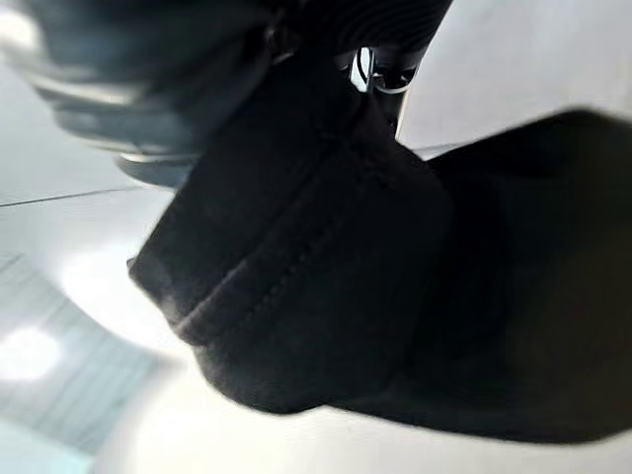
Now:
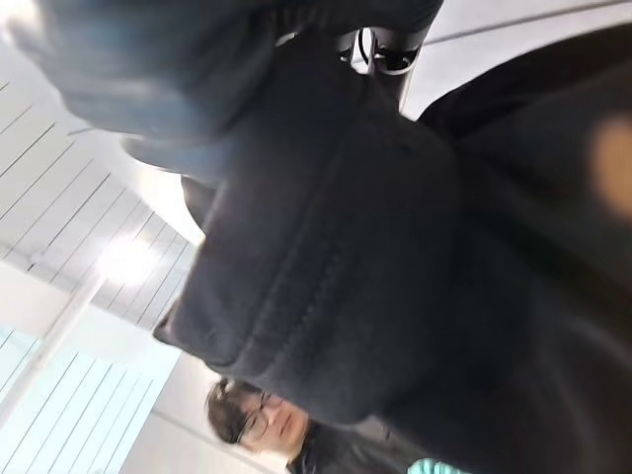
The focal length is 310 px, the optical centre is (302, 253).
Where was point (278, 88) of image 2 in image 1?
moved
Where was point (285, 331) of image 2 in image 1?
moved
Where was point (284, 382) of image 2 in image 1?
moved
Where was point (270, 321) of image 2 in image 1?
moved
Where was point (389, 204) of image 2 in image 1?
moved
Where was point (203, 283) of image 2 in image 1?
moved
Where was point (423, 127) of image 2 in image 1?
on the gripper
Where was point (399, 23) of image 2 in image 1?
on the gripper
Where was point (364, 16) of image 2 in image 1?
on the gripper
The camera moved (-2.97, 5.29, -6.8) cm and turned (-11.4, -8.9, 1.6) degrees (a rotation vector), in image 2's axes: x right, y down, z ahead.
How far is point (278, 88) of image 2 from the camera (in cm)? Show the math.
Same point in image 1: it moved, so can't triangulate
Estimated depth ≈ 6.1 cm
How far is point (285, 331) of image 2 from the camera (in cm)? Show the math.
Same point in image 1: it moved, so can't triangulate
Estimated depth ≈ 6.7 cm
